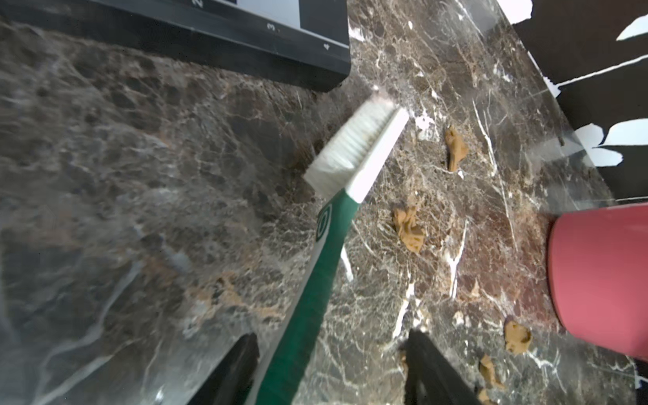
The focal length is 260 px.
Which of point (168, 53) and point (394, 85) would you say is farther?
point (394, 85)

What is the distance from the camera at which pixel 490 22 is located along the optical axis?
317 mm

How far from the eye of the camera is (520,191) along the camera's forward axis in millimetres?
316

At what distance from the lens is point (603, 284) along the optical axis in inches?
11.07

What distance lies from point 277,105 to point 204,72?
0.04m

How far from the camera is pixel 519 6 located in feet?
1.19

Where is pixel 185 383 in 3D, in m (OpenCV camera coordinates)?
(-0.060, 0.074, 0.119)

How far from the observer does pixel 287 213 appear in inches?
5.94

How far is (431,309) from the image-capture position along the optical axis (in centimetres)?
20.9

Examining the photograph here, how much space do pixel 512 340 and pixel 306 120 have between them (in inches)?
11.06

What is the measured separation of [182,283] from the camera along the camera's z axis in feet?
0.40

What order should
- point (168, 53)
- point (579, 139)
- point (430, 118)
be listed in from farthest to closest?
point (579, 139) → point (430, 118) → point (168, 53)

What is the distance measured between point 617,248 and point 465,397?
35.4cm

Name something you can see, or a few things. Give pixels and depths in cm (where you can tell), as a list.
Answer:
- chessboard (162,18): 10.1 cm
- green-and-white brush (325,231)

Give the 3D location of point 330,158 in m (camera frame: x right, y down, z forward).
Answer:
(0.004, -0.021, 0.132)

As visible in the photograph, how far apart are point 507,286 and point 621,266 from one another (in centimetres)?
11.9

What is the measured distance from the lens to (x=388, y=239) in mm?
191

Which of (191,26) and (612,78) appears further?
(612,78)
